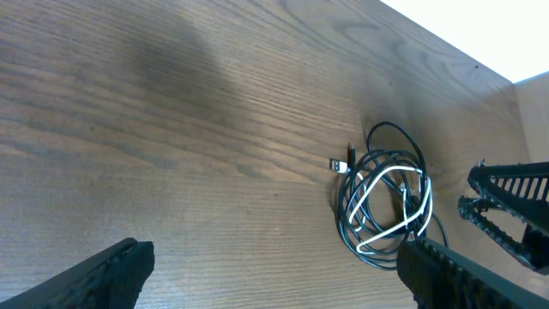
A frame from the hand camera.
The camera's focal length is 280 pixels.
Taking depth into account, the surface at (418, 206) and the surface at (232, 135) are 29.3 centimetres apart.
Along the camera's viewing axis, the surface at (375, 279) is 35.7 centimetres out.
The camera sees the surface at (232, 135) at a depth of 29.4 centimetres.
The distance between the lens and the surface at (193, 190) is 26.1 centimetres.
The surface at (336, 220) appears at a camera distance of 34.4 centimetres.
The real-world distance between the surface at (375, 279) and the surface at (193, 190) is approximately 26.0 centimetres.
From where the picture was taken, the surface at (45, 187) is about 20.4 centimetres away.
